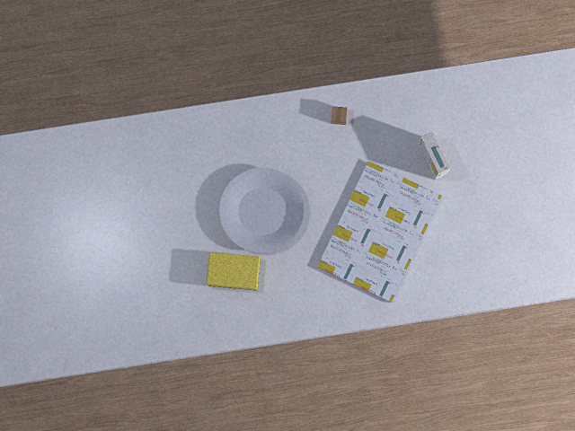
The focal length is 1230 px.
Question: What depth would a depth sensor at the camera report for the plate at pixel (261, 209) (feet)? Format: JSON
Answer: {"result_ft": 8.3}

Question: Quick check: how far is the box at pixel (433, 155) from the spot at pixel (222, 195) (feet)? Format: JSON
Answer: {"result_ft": 1.4}

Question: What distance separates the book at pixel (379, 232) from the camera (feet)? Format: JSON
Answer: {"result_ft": 8.2}

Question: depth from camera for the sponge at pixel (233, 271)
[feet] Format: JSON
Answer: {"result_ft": 8.1}

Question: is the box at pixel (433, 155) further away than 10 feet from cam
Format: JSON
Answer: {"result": false}

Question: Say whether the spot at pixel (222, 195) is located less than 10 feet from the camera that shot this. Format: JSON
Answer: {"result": true}

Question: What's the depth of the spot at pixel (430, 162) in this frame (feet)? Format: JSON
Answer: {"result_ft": 8.2}

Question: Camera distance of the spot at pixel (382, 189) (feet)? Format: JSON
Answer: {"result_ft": 8.3}

